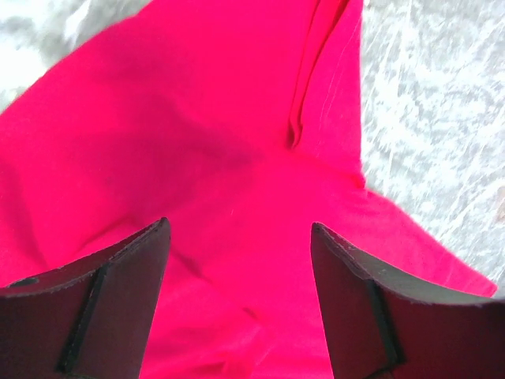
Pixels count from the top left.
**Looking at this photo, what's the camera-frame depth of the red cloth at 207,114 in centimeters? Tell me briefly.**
Roughly 19.0 cm from the viewpoint.

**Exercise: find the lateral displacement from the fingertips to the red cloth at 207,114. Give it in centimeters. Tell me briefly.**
Best guess: 2.2 cm to the left.

